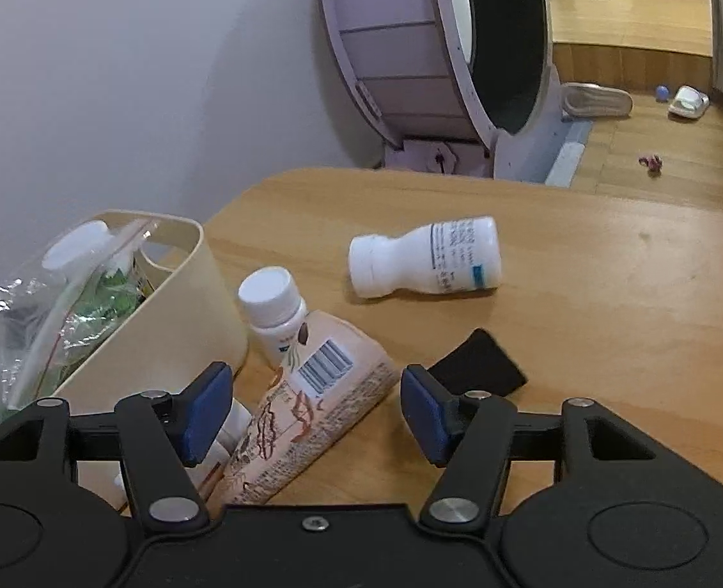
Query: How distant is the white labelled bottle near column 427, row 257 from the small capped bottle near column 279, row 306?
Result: 7.2 centimetres
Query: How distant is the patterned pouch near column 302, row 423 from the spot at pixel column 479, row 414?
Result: 8.6 centimetres
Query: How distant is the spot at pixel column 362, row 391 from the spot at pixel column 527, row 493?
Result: 7.2 centimetres
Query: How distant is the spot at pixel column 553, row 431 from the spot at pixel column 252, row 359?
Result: 17.2 centimetres
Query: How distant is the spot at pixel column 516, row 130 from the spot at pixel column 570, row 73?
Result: 80.0 centimetres
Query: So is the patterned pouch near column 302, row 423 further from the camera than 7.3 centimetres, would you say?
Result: Yes
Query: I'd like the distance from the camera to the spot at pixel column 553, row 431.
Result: 9.2 centimetres
